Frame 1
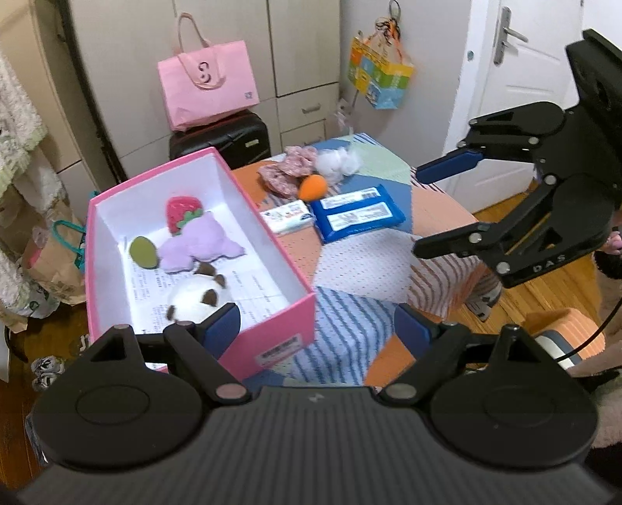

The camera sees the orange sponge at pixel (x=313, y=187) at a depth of 444 millimeters.
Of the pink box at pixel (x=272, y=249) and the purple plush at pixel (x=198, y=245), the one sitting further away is the purple plush.
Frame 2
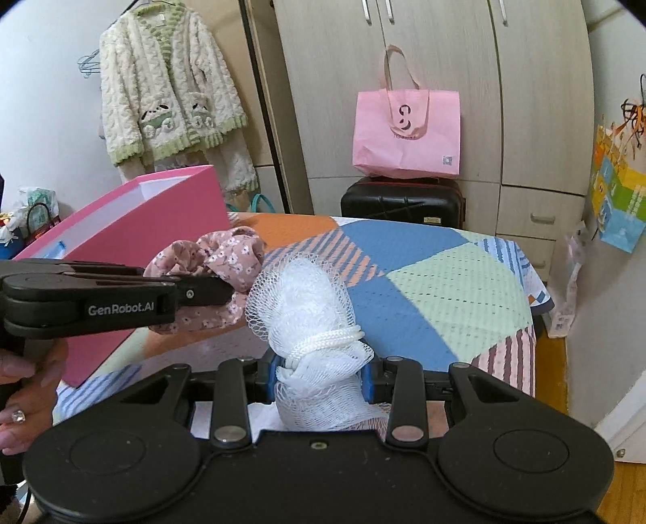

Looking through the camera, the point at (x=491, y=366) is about 176 millimeters away.
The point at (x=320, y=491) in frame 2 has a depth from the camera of 41 millimeters.
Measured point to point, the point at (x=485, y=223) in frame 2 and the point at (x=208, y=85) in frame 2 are 1147 millimeters apart.
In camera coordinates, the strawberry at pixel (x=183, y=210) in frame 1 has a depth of 393 millimeters.
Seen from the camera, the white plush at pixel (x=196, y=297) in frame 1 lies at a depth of 268 millimeters.
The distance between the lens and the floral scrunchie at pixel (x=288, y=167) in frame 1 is 447 millimeters.
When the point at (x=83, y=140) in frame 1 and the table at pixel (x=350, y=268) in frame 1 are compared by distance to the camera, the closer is the table at pixel (x=350, y=268) in frame 1.
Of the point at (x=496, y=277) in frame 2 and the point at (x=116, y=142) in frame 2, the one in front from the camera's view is the point at (x=496, y=277) in frame 2.
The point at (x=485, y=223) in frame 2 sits 922 millimeters from the camera.
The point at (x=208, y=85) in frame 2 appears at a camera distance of 928 millimeters.
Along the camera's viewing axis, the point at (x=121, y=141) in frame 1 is 855 millimeters out.
